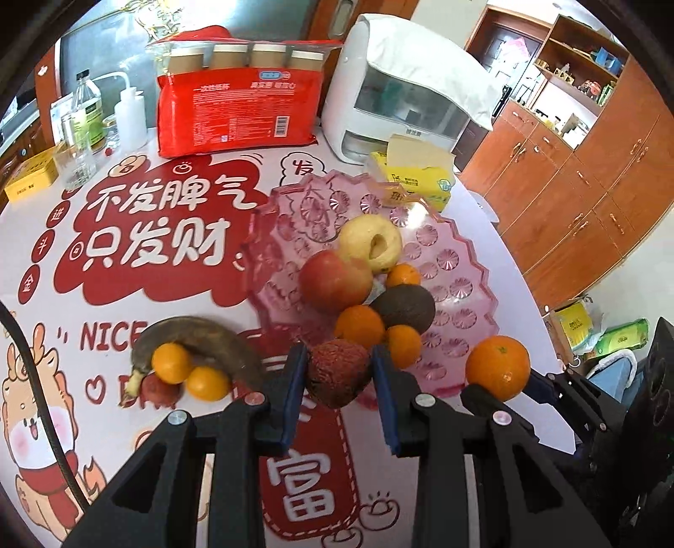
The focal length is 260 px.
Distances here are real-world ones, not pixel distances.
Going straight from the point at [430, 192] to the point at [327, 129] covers 23.2 cm.
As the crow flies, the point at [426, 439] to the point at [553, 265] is 181.9 cm.
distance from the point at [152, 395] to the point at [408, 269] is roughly 28.4 cm
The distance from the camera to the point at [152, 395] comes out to 15.9 cm.
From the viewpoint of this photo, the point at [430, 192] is 38.8 cm away.
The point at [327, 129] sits 43.5 cm from the camera.
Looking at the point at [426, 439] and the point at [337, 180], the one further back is the point at [337, 180].
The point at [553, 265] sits 123.0 cm from the camera.
